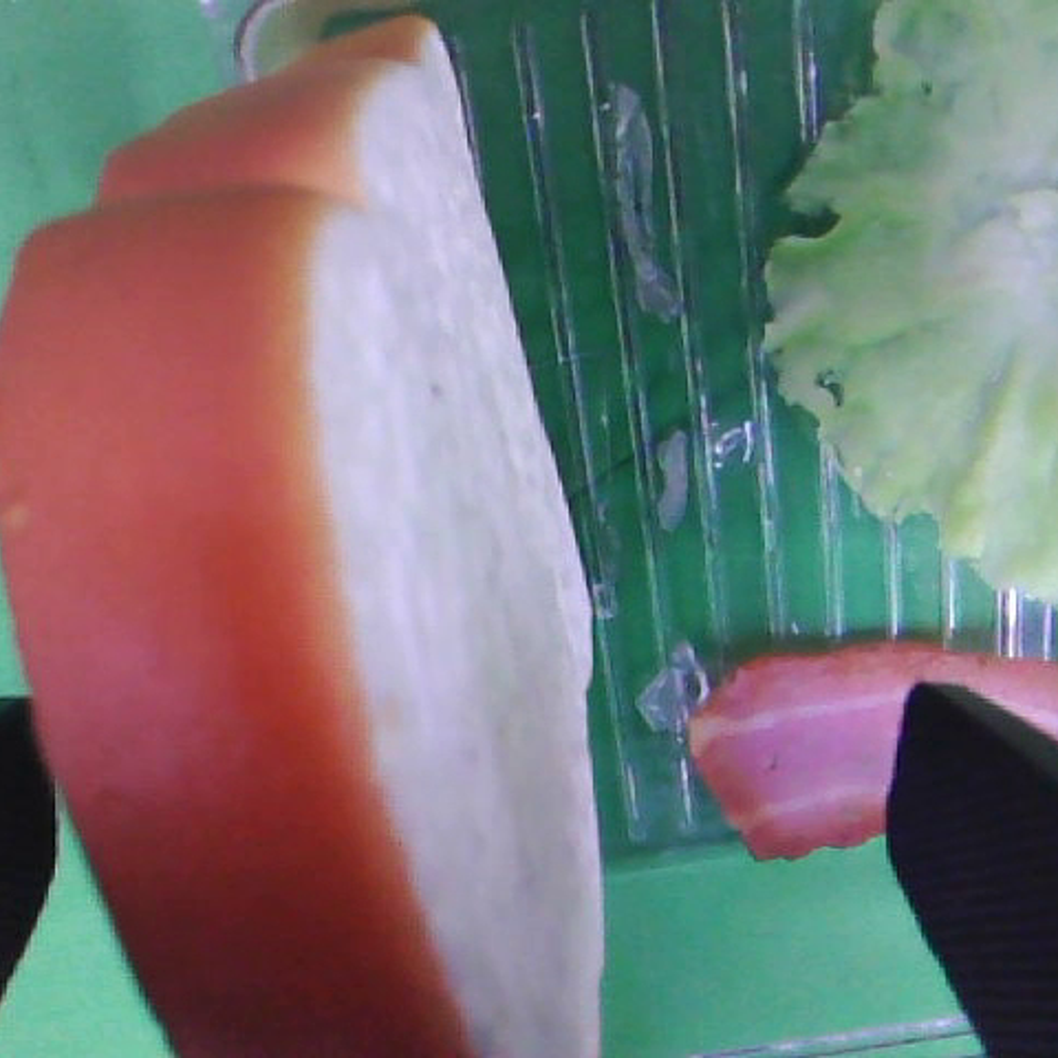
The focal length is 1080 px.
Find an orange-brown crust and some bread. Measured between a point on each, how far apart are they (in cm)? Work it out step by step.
Orange-brown crust: at (144, 424), depth ≈ 6.1 cm
Bread: at (289, 549), depth ≈ 6.1 cm
Difference in the image plane ≈ 1.1 cm
Depth difference = 6.1 - 6.1 = 0.0 cm
Distance = sqrt(difference in the image plane^2 + depth difference^2) = sqrt(1.1^2 + 0.0^2) = 1.1 cm
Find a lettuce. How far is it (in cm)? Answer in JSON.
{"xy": [975, 329], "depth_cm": 19.2}
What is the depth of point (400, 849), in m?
0.066
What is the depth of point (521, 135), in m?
0.179
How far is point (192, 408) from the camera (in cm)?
6.1
